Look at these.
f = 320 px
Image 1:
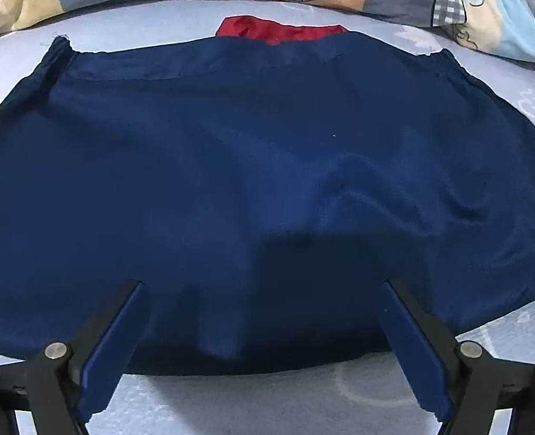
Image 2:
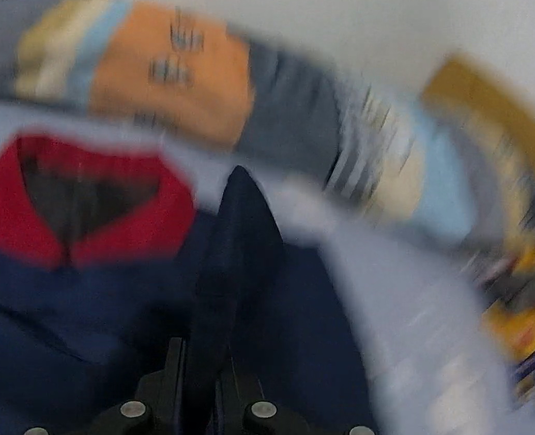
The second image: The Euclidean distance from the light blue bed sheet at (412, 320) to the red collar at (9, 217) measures 43.6 centimetres.
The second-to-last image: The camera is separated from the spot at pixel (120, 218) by 17.2 centimetres.
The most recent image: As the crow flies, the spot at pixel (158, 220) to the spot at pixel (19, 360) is 14.9 centimetres.
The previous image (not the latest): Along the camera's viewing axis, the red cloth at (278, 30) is 31.2 centimetres out.
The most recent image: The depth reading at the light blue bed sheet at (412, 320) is 35.7 centimetres.
